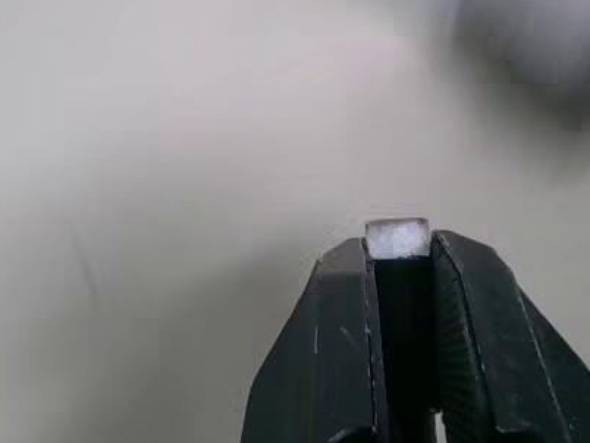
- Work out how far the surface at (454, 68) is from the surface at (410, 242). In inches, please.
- 4.2 in
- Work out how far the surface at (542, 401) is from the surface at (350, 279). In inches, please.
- 1.1 in
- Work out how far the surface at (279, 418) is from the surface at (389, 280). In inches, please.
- 1.3 in
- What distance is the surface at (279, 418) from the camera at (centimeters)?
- 6.3 cm
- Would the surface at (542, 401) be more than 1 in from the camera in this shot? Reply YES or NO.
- YES
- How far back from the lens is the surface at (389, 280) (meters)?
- 0.088 m
